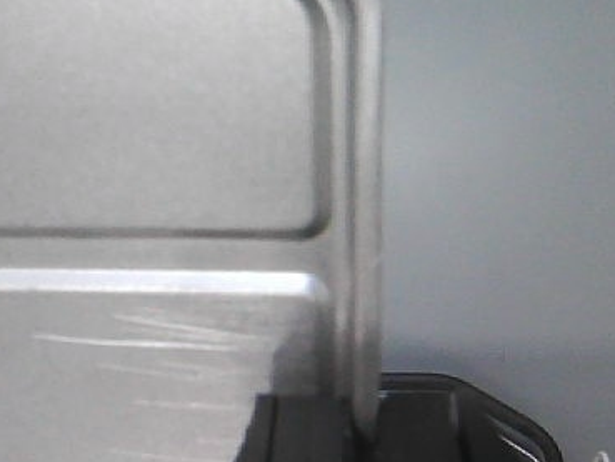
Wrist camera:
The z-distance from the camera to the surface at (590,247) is 92.6 cm.
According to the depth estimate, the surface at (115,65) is 11.6 cm from the camera.
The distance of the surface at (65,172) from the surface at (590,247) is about 88.2 cm.
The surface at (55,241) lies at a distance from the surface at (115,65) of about 2.7 cm.
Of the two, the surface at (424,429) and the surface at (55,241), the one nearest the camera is the surface at (424,429).
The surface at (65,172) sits 12.1 cm from the camera.
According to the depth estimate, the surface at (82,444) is 13.0 cm from the camera.
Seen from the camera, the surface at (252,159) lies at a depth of 11.7 cm.
